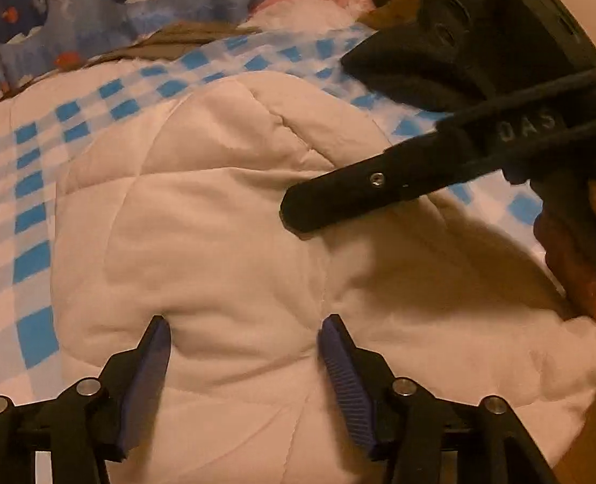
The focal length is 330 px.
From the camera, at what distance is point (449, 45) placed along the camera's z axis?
0.136 metres

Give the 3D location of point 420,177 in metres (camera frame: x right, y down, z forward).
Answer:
(0.041, -0.021, 0.104)

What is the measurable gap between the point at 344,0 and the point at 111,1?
0.865 meters

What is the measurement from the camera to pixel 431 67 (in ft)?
1.746

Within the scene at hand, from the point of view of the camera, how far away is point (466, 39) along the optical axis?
0.120 m

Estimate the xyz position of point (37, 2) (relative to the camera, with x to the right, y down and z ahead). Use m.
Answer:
(-0.753, -0.751, 0.570)

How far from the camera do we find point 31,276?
27.5cm

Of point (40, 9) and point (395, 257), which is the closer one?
point (395, 257)

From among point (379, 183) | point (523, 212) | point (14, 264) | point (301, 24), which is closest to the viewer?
point (379, 183)

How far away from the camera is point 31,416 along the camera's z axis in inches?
2.15

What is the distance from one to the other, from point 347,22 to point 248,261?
119.8 centimetres

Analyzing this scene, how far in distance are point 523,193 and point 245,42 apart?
0.701 meters

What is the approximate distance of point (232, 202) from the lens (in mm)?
140

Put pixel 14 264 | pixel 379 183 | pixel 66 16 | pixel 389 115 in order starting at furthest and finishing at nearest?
pixel 66 16 > pixel 389 115 > pixel 14 264 > pixel 379 183

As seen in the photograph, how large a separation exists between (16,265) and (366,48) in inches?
28.33

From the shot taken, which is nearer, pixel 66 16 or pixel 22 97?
pixel 22 97

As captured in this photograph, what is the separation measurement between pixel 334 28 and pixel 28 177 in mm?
990

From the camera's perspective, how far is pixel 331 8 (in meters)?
1.032

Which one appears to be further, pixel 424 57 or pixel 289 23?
pixel 289 23

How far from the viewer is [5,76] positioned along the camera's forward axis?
61.3cm

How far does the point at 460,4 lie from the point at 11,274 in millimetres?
454

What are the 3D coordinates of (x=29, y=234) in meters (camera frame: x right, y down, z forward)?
(-0.344, -0.009, 0.327)

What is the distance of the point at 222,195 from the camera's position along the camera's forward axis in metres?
0.139
